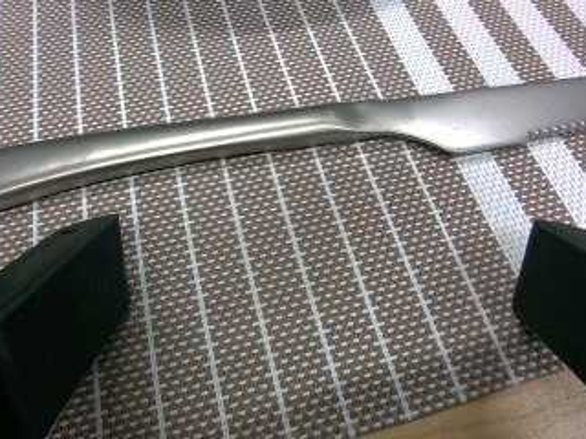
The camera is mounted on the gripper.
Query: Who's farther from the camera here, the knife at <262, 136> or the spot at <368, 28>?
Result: The spot at <368, 28>
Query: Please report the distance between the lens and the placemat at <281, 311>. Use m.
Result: 0.095 meters
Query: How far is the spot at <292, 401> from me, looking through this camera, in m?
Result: 0.087 meters
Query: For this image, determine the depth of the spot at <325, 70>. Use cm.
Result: 12.7 centimeters
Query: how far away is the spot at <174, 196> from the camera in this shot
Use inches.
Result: 4.2 inches
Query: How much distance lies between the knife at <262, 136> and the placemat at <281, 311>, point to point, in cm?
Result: 4.8 centimeters
